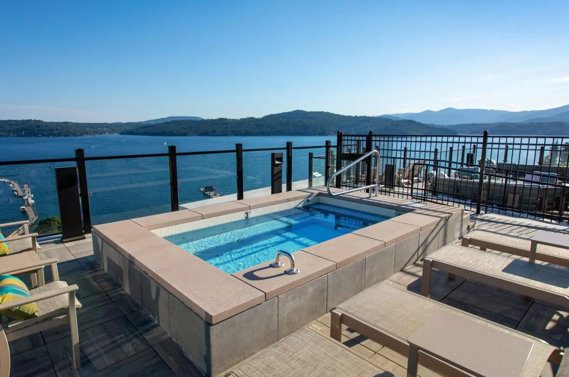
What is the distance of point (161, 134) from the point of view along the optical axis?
4267 centimetres

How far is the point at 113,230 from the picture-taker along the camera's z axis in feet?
11.6

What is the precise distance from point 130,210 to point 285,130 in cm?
3890

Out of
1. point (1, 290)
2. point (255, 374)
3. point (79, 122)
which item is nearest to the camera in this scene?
point (255, 374)

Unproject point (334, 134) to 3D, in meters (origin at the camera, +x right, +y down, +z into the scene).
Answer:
(1.32, -1.42, 8.26)

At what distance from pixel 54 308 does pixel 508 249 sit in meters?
3.98

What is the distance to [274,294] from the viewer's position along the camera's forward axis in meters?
2.22

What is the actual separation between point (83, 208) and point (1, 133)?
24.9 m

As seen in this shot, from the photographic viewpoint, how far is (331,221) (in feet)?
18.4

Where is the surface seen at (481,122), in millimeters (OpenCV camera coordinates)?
(36393, -12320, 58881)

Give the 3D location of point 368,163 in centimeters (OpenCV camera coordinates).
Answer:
(168, -50, 630)

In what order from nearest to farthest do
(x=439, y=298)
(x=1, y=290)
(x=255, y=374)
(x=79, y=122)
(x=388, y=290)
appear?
1. (x=255, y=374)
2. (x=1, y=290)
3. (x=388, y=290)
4. (x=439, y=298)
5. (x=79, y=122)

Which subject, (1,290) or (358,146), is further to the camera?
(358,146)

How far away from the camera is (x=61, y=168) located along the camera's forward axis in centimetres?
410

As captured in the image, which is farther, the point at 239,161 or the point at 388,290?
the point at 239,161

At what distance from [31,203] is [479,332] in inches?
709

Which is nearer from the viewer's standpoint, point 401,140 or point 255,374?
point 255,374

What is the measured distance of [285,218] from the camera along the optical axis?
18.0ft

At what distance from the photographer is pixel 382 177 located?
26.4 feet

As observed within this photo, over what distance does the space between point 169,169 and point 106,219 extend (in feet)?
5.84

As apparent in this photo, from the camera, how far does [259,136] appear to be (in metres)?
45.7

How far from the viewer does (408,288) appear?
3.17 meters

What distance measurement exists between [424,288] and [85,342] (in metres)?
2.84
